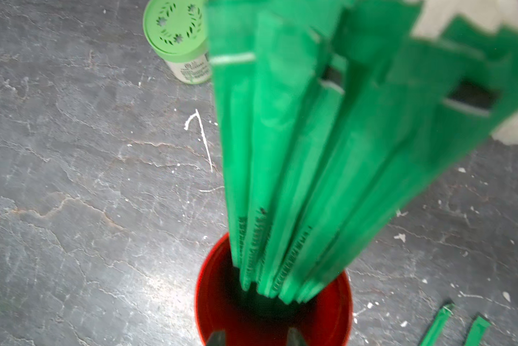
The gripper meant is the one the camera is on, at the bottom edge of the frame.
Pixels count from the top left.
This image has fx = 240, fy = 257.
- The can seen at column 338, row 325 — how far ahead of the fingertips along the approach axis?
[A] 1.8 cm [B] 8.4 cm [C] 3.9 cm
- [C] 3.9 cm
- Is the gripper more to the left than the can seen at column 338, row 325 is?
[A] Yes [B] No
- [A] Yes
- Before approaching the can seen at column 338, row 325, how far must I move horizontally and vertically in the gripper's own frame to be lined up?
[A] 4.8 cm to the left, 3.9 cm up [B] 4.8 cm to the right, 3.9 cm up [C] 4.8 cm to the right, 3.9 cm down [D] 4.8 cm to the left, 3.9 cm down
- [C] 4.8 cm to the right, 3.9 cm down
